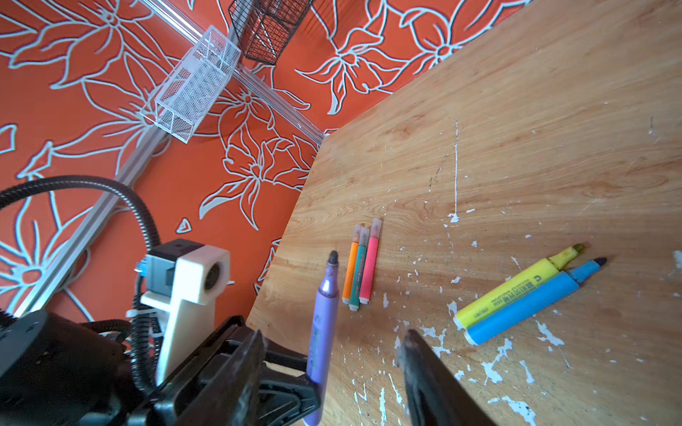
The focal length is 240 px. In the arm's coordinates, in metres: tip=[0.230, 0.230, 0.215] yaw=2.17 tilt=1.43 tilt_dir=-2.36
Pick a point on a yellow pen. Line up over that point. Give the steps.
Yellow pen: at (536, 274)
Going straight down, the gripper lands at: (538, 418)
Gap right in the picture ≈ 0.056 m
Gap up in the picture ≈ 0.083 m
Picture right, in the arm's axes = (cos(yaw), sin(yaw)) = (cos(2.17), sin(2.17)) = (-0.564, 0.826)
Picture up, in the arm's axes = (-sin(yaw), cos(yaw)) = (-0.826, -0.564)
Move = gap right × picture right + gap up × picture up = 0.056 × (-0.564, 0.826) + 0.083 × (-0.826, -0.564) = (-0.100, -0.001) m
Target = tip + move = (0.230, 0.230) + (-0.100, -0.001) = (0.130, 0.229) m
Distance to move = √((-0.100)² + (-0.001)²) = 0.100 m
Lined up before moving (within 0.02 m)? 0.100 ≥ 0.02, so no
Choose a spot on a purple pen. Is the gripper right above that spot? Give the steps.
Purple pen: at (328, 291)
Going straight down, the gripper lands at: (538, 418)
Gap right in the picture ≈ -0.028 m
Gap up in the picture ≈ 0.044 m
Picture right, in the arm's axes = (cos(yaw), sin(yaw)) = (cos(2.17), sin(2.17)) = (-0.564, 0.826)
Picture up, in the arm's axes = (-sin(yaw), cos(yaw)) = (-0.826, -0.564)
Move = gap right × picture right + gap up × picture up = -0.028 × (-0.564, 0.826) + 0.044 × (-0.826, -0.564) = (-0.021, -0.048) m
Target = tip + move = (0.230, 0.230) + (-0.021, -0.048) = (0.209, 0.182) m
Distance to move = √((-0.021)² + (-0.048)²) = 0.052 m
Lined up (within 0.02 m)? 0.052 ≥ 0.02, so no
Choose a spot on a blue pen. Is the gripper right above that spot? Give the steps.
Blue pen: at (567, 281)
Going straight down, the gripper lands at: (538, 418)
Gap right in the picture ≈ 0.070 m
Gap up in the picture ≈ 0.069 m
Picture right, in the arm's axes = (cos(yaw), sin(yaw)) = (cos(2.17), sin(2.17)) = (-0.564, 0.826)
Picture up, in the arm's axes = (-sin(yaw), cos(yaw)) = (-0.826, -0.564)
Move = gap right × picture right + gap up × picture up = 0.070 × (-0.564, 0.826) + 0.069 × (-0.826, -0.564) = (-0.096, 0.019) m
Target = tip + move = (0.230, 0.230) + (-0.096, 0.019) = (0.134, 0.249) m
Distance to move = √((-0.096)² + 0.019²) = 0.098 m
Lined up (within 0.02 m)? 0.098 ≥ 0.02, so no
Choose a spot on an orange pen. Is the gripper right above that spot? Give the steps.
Orange pen: at (356, 233)
Going straight down, the gripper lands at: (538, 418)
Gap right in the picture ≈ -0.140 m
Gap up in the picture ≈ 0.270 m
Picture right, in the arm's axes = (cos(yaw), sin(yaw)) = (cos(2.17), sin(2.17)) = (-0.564, 0.826)
Picture up, in the arm's axes = (-sin(yaw), cos(yaw)) = (-0.826, -0.564)
Move = gap right × picture right + gap up × picture up = -0.140 × (-0.564, 0.826) + 0.270 × (-0.826, -0.564) = (-0.144, -0.268) m
Target = tip + move = (0.230, 0.230) + (-0.144, -0.268) = (0.086, -0.038) m
Distance to move = √((-0.144)² + (-0.268)²) = 0.304 m
Lined up (within 0.02 m)? 0.304 ≥ 0.02, so no
